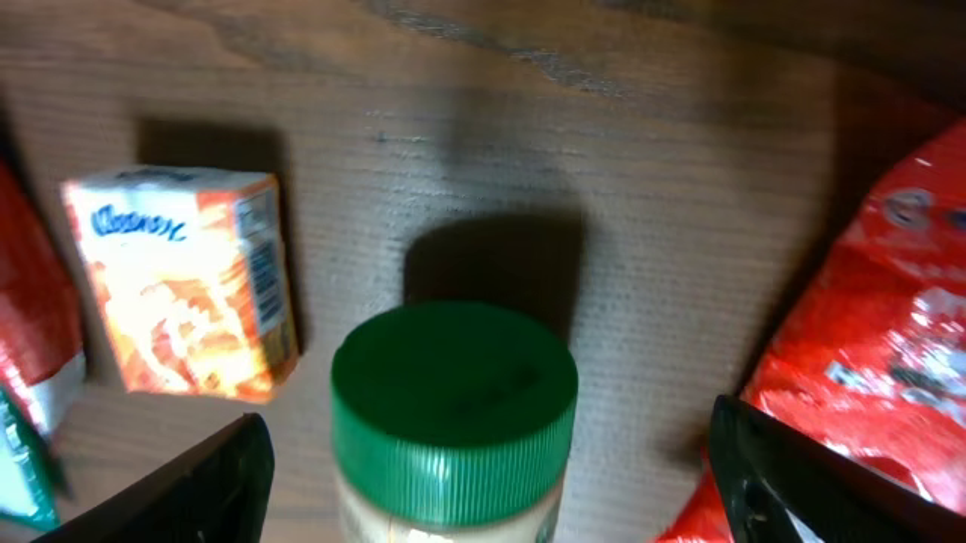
**From the camera's perspective, does the hand sit right or left of the green packet?**
right

**The orange box @ [175, 228] doesn't move. Which direction in the frame, up or down, does the green packet have to travel to reach it?**
up

**Name the horizontal side of the orange box @ [175, 228], as seen in the picture, where the gripper is.**
right

**Moving the orange box @ [175, 228] so it sits at the green packet: farther from the camera, or closer to the camera?**
farther

